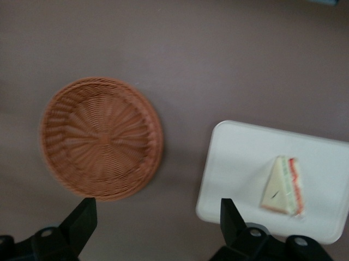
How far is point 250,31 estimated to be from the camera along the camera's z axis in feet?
1.649

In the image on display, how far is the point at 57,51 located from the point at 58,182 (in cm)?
34.0

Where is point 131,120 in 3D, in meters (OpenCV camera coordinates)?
(-0.110, -0.033, 0.524)

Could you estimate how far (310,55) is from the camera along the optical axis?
50.3cm

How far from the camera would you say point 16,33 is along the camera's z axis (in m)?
0.524

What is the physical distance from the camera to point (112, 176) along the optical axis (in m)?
0.542

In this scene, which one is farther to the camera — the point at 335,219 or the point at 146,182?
the point at 335,219

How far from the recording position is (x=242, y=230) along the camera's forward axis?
108 millimetres

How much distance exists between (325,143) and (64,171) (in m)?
0.652

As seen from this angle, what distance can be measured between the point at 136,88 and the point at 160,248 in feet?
1.421

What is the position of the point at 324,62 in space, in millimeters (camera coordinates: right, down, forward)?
(355, -170, 504)

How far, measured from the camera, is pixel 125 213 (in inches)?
22.22

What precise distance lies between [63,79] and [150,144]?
0.277 m

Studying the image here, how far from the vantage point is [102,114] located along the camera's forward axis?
1.728ft

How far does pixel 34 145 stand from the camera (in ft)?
1.819

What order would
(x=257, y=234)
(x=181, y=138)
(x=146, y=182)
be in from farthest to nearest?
1. (x=181, y=138)
2. (x=146, y=182)
3. (x=257, y=234)
